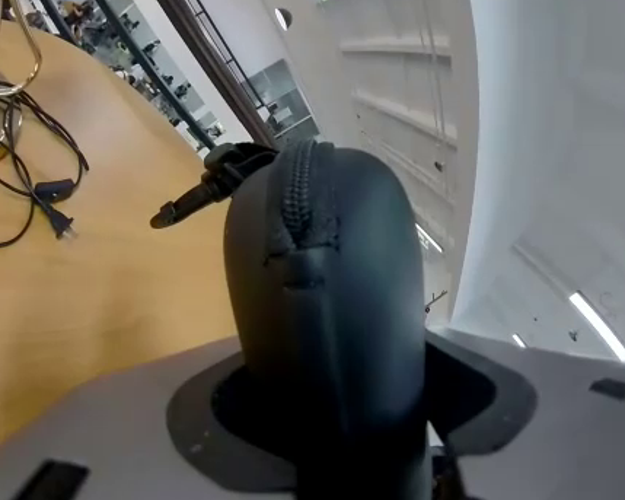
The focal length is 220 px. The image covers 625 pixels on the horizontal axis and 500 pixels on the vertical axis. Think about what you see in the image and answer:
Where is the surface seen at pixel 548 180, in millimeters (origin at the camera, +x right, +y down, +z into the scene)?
(2767, -758, 1636)

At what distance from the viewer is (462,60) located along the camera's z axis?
0.816m

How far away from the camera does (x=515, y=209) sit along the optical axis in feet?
6.785

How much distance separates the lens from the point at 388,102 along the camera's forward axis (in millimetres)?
3953

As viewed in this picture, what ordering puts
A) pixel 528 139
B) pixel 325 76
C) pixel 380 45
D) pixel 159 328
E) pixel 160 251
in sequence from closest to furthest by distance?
pixel 159 328, pixel 160 251, pixel 528 139, pixel 380 45, pixel 325 76

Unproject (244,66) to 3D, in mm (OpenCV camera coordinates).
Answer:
(-1906, -4548, 4434)

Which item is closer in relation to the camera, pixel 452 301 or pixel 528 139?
pixel 528 139

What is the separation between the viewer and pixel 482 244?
238.5 cm

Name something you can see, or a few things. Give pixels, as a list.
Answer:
- dark glasses case [322, 286]

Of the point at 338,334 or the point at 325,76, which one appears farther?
the point at 325,76

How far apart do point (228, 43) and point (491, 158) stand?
6.129 meters

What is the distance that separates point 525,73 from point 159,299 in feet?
7.271

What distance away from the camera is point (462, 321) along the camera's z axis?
4.741 meters

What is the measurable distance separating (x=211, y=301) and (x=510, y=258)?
4.450 meters

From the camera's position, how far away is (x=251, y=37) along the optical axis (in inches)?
154.86

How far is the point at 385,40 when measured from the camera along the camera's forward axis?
283.3cm

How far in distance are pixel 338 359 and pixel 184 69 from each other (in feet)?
20.626

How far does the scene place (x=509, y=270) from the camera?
3.152 m
